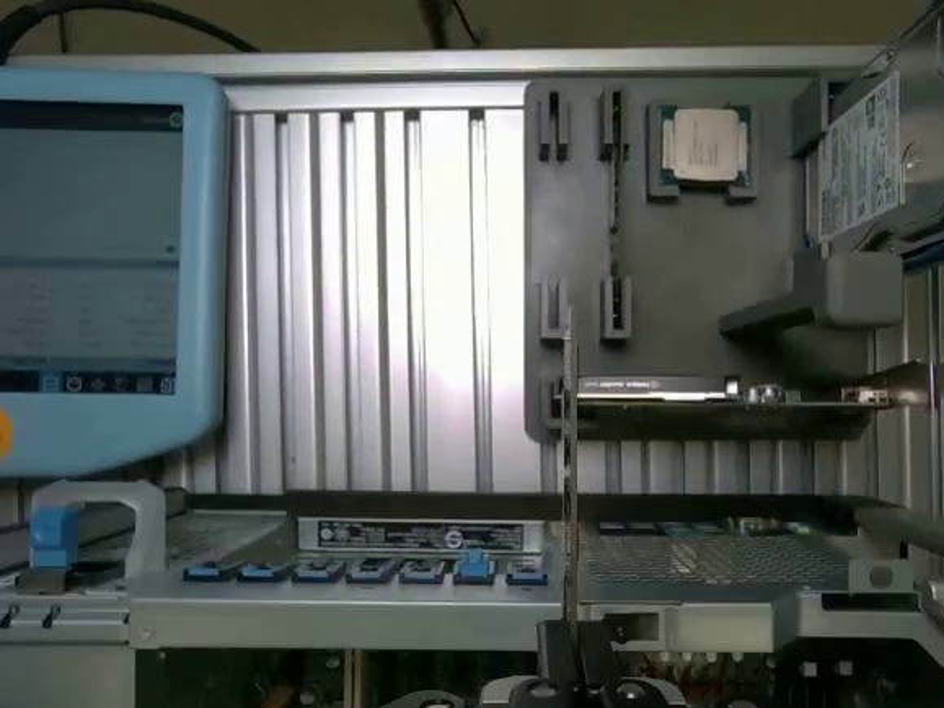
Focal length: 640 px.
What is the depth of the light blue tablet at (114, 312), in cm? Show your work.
Actual size ≈ 22.1 cm
Edge pixels: (114, 72), (114, 467)
Size in the image = 467 - 72 = 395 px
Distance = focal length · actual size / size in the image = 640 · 22.1 / 395 = 35.8 cm
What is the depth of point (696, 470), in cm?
39.3
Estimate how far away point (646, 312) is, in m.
0.385
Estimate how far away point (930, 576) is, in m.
0.237
